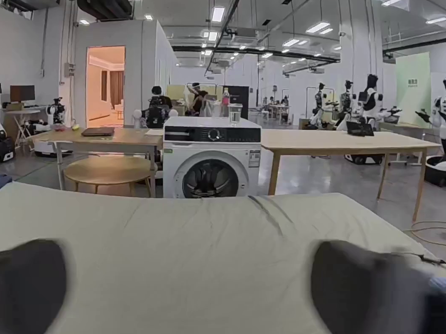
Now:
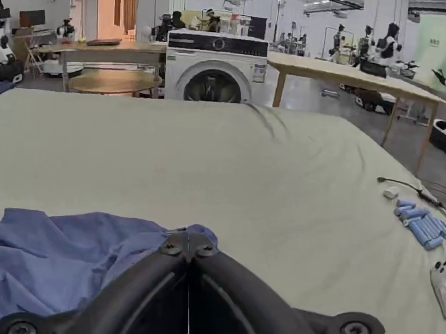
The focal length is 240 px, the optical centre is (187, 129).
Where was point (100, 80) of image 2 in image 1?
[96, 169]
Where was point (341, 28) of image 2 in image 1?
[321, 86]
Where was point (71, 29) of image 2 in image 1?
[61, 108]
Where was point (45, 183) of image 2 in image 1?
[71, 310]
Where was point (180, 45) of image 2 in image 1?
[176, 138]
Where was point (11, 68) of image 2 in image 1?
[1, 145]
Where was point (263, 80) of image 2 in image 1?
[259, 164]
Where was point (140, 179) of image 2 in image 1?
[165, 301]
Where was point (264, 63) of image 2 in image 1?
[259, 148]
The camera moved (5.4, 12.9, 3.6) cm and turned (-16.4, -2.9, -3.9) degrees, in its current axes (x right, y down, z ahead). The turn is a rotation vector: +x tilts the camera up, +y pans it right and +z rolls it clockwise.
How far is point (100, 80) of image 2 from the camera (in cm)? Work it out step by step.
In image 1: (96, 169)
Lens distortion: too large to triangulate
Estimated depth ≈ 185.5 cm
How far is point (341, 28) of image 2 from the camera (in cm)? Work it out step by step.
In image 1: (321, 86)
Lens distortion: too large to triangulate
Estimated depth ≈ 512.6 cm
